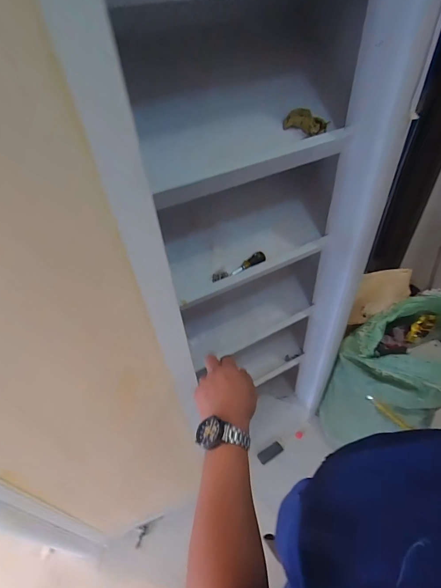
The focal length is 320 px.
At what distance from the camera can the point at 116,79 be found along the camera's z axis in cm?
30.2

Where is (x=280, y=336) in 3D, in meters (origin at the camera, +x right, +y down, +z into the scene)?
(0.229, 0.167, 1.186)

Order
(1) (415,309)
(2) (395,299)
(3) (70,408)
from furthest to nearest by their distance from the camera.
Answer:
(2) (395,299)
(1) (415,309)
(3) (70,408)

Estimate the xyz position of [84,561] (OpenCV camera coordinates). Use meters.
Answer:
(-0.489, 0.963, 1.072)

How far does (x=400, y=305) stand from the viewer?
104.6 cm

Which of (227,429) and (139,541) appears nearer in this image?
(227,429)

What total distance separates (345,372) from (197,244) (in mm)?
809

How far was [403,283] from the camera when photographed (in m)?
1.162

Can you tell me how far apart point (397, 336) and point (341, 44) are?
91.0 cm

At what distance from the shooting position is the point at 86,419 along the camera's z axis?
1.897 feet

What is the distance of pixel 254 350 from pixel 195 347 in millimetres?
314

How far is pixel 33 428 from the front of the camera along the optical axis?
21.50 inches

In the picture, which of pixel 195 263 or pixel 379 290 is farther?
pixel 379 290

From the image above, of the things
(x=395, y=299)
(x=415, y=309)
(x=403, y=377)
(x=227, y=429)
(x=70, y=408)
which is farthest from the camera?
(x=395, y=299)

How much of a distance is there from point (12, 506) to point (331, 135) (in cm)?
104.2

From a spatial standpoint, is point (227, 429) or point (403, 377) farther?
point (403, 377)

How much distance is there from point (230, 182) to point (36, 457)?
64.7 cm

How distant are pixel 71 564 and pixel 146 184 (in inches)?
55.37

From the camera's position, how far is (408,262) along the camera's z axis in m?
1.704

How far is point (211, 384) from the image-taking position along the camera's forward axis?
451 millimetres

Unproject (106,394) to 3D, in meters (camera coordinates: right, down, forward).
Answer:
(-0.208, 0.185, 0.568)

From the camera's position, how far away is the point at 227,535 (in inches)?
11.84

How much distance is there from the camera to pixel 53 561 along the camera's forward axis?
43.62 inches
